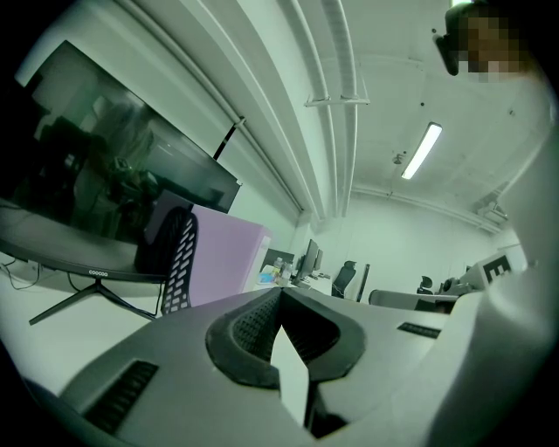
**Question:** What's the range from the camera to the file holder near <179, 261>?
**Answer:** 0.25 m

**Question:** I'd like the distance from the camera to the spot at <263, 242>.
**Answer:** 0.20 m

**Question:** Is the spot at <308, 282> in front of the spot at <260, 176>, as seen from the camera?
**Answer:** no

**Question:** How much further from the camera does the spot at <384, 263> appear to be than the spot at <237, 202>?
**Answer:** 1.31 m

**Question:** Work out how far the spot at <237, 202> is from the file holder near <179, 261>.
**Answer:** 0.79 m

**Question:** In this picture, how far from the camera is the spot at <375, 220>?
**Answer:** 2.65 m

